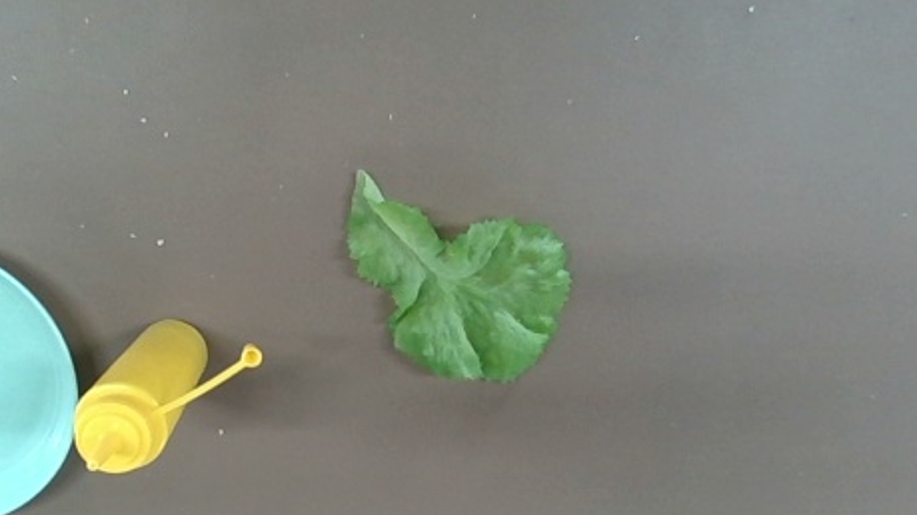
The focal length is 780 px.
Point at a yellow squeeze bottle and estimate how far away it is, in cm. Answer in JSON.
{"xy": [130, 412], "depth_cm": 37.8}
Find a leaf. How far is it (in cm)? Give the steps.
Location: (482, 294)
Endpoints: (353, 258), (555, 320)
Span in pixels = sqrt((555 - 353)^2 + (320 - 258)^2) = 211 px
Actual span ≈ 14.3 cm
Distance = focal length * actual span / span in pixels = 780 * 14.3 / 211 = 52.9 cm
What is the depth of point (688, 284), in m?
0.522
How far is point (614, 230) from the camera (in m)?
0.511
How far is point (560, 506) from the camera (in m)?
0.564
